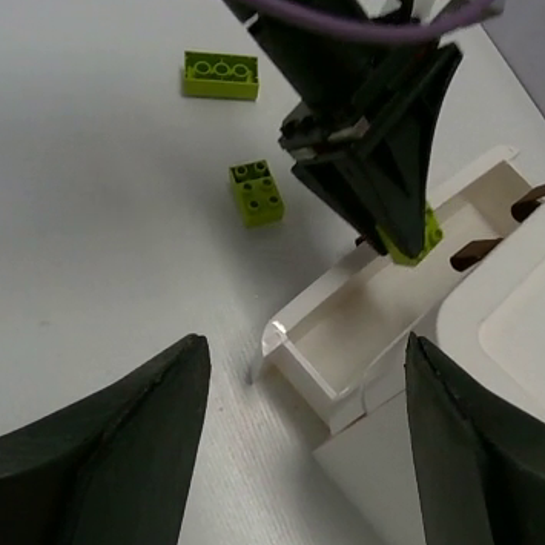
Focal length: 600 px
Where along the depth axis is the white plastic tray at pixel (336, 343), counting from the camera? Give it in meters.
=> Around 0.465 metres
